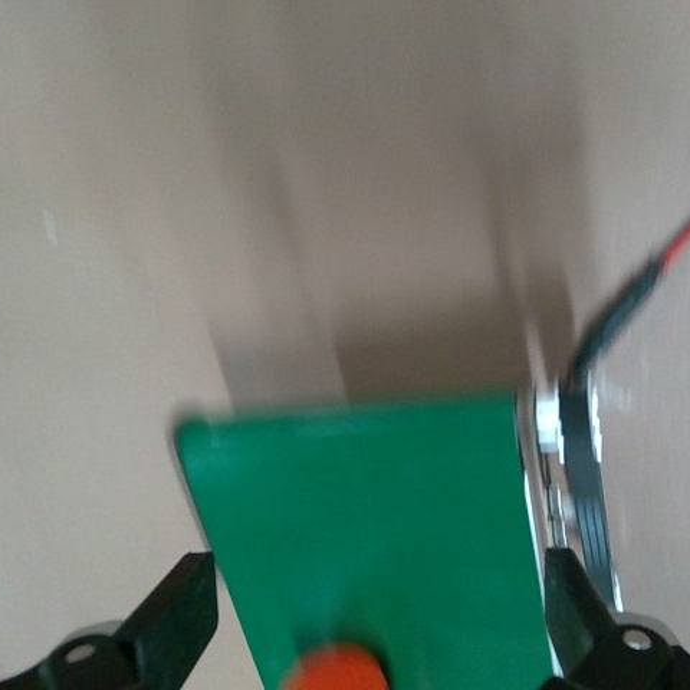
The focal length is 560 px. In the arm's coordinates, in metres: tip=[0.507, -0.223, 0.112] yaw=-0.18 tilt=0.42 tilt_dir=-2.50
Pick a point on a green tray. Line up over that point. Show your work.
Green tray: pixel (367, 525)
Spot straight below the gripper: (429, 465)
Offset right in the image ≈ -0.026 m
Offset up in the image ≈ -0.031 m
Image right, in the arm's axes = (cos(yaw), sin(yaw)) = (cos(-0.18), sin(-0.18)) = (0.984, -0.179)
Image up, in the arm's axes = (-sin(yaw), cos(yaw)) = (0.179, 0.984)
Move = offset right × image right + offset up × image up = -0.026 × (0.984, -0.179) + (-0.031) × (0.179, 0.984) = (-0.031, -0.026) m
Goal = tip + move = (0.507, -0.223) + (-0.031, -0.026) = (0.476, -0.249) m
Distance to move = √((-0.031)² + (-0.026)²) = 0.040 m
Lined up already (within 0.02 m)? 0.040 ≥ 0.02, so no
